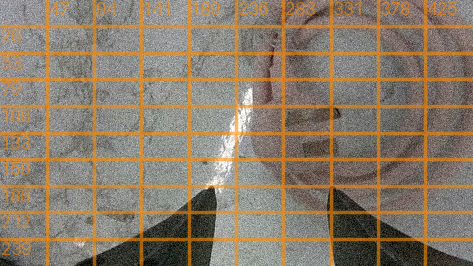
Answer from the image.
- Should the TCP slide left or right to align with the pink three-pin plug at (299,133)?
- right
